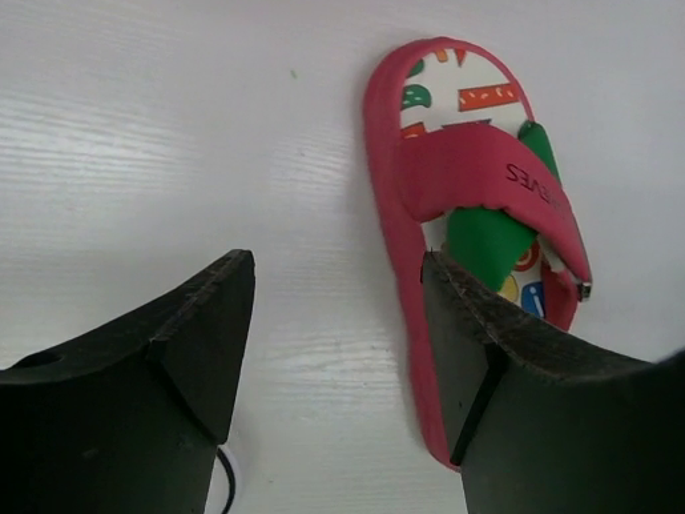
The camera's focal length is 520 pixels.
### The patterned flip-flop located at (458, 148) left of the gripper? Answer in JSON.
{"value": false}

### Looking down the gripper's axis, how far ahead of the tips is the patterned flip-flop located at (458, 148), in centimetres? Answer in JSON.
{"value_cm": 9.4}

